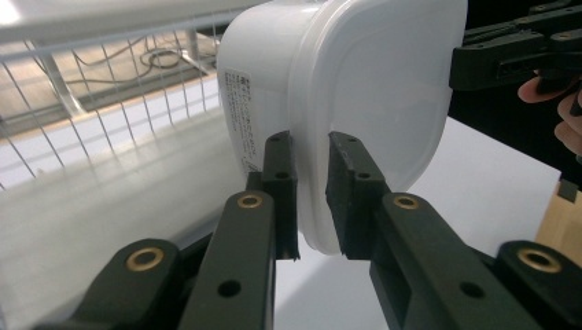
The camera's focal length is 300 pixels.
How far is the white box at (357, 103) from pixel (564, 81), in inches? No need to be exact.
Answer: 6
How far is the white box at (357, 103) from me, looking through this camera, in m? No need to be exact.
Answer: 0.15
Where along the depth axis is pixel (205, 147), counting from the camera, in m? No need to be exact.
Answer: 0.36
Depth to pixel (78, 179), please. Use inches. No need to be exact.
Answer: 12
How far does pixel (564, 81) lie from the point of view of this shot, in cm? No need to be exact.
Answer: 19
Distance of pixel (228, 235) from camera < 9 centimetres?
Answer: yes
